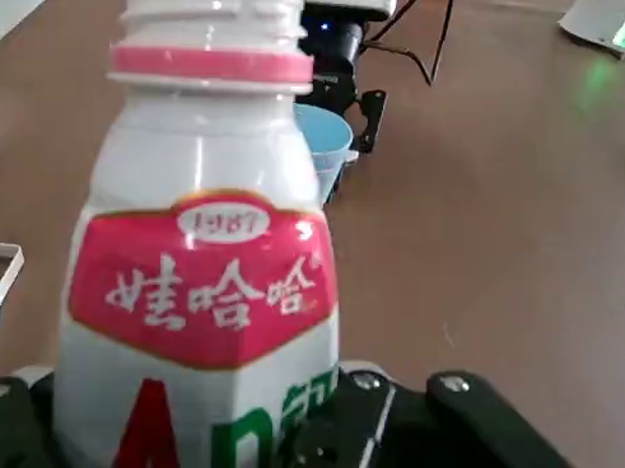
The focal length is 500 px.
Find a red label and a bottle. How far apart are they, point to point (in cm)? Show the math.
Red label: at (206, 282), depth: about 7.5 cm
Bottle: at (200, 309), depth: about 7.5 cm
Offset across the image: about 0.4 cm
Depth offset = 7.5 - 7.5 = 0.0 cm
Distance = sqrt(offset across the image^2 + depth offset^2) = sqrt(0.4^2 + 0.0^2) = 0.4 cm
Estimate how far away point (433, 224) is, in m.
0.46
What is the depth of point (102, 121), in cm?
54.0
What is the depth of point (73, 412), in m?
0.09
